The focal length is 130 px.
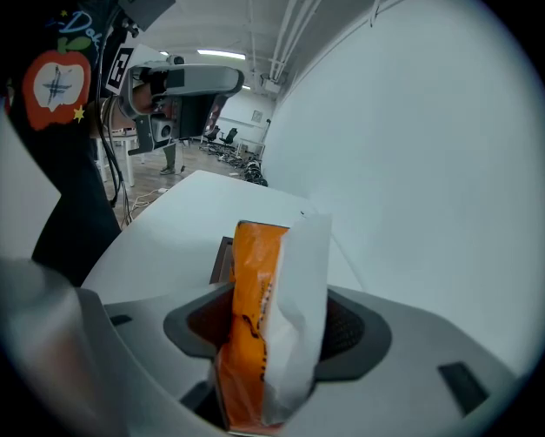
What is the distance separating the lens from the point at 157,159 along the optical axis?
229.8 cm

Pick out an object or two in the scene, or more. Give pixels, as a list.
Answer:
- packet [269,319]

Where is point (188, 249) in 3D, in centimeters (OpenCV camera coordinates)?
(-18.4, 6.7, 25.5)

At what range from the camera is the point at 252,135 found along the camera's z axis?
15.314ft

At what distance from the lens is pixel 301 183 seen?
0.943 meters

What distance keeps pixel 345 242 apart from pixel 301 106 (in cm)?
181.0

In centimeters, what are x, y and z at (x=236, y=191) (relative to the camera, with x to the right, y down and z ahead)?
(-15.6, -12.0, 56.0)

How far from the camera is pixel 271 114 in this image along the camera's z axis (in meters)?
4.686

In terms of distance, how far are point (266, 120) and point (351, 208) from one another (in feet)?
19.179

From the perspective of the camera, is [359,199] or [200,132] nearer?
[200,132]

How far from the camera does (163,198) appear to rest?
14.18 inches

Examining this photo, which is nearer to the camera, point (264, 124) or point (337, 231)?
point (337, 231)

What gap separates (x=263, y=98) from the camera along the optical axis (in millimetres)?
4376

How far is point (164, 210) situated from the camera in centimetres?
32.1

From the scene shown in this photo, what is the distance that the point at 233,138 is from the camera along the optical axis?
450.1 cm

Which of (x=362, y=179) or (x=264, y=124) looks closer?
(x=362, y=179)

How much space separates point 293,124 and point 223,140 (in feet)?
12.138

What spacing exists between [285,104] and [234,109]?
9.838ft
